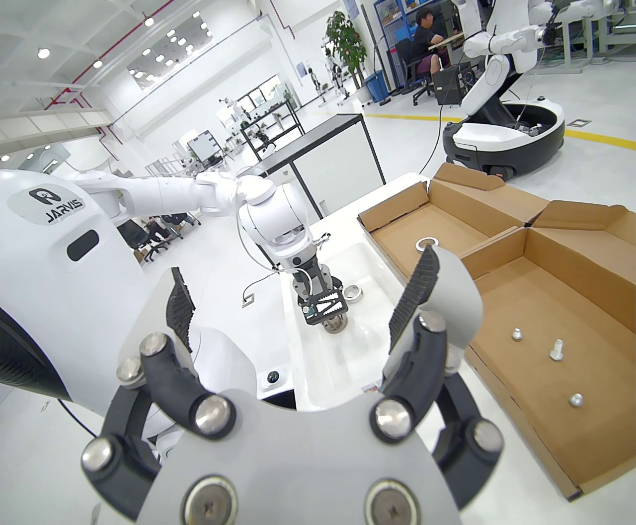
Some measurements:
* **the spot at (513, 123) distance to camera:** 1.48 metres
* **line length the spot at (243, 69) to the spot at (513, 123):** 6.06 metres
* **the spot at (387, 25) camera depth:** 4.34 metres
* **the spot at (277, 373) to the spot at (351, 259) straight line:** 0.54 metres
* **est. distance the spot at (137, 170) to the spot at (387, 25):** 6.68 metres
